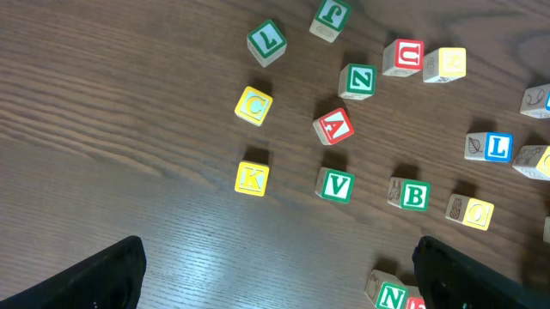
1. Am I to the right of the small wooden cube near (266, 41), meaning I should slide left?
yes
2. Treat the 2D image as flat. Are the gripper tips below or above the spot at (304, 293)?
above
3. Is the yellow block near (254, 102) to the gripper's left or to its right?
left
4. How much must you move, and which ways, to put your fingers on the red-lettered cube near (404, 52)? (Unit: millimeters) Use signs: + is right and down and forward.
[131, -41, 233]
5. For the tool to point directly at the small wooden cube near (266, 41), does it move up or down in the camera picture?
up
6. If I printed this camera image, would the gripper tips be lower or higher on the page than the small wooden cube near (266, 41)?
lower
